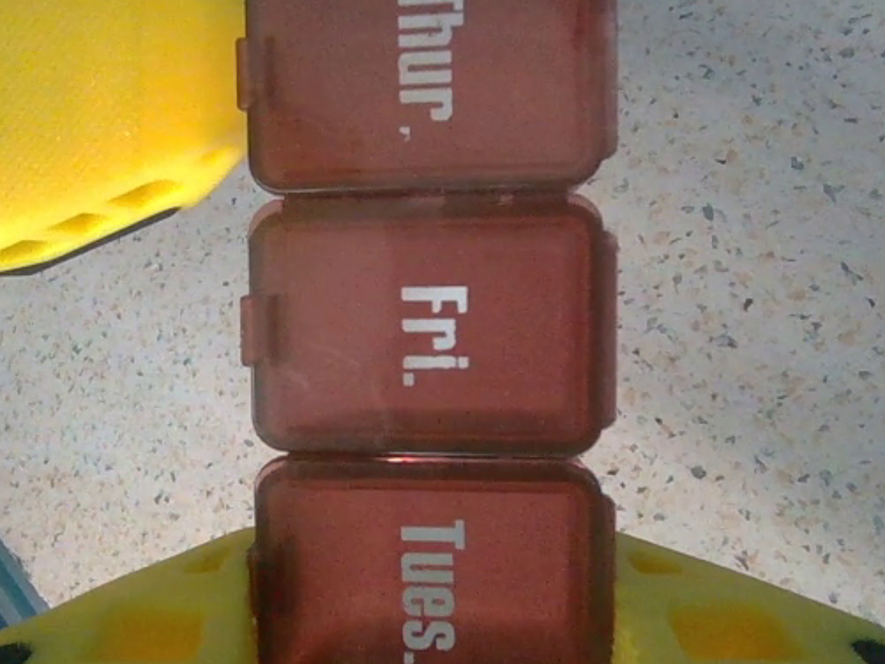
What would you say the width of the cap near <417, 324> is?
1.1 inches
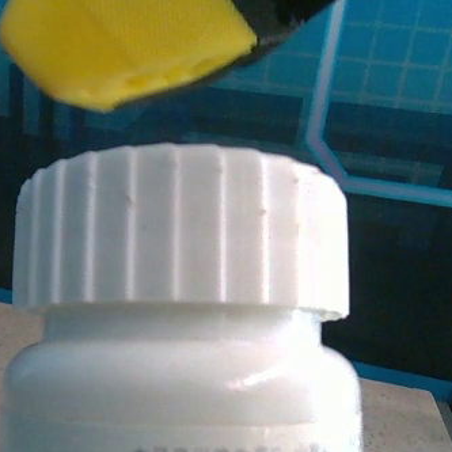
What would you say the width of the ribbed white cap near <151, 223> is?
0.6 inches
